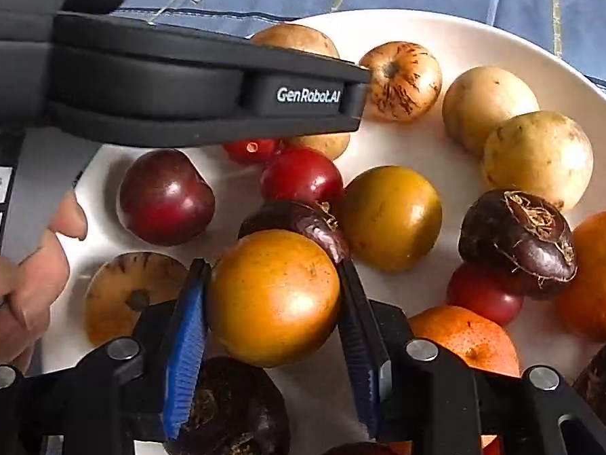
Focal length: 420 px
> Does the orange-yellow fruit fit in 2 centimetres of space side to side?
No.
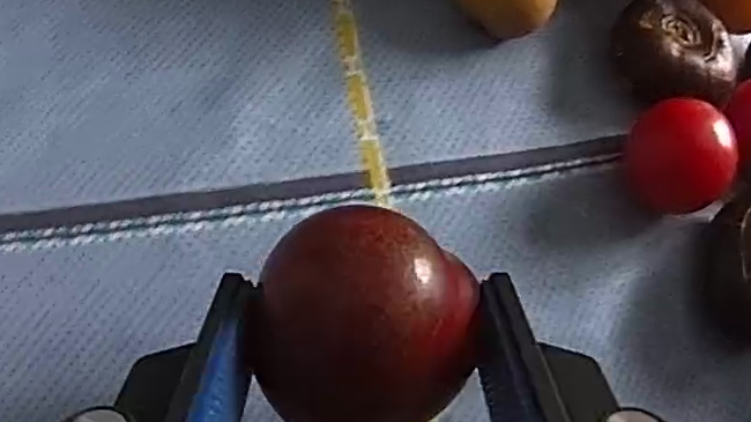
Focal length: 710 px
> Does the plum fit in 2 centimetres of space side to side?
No.
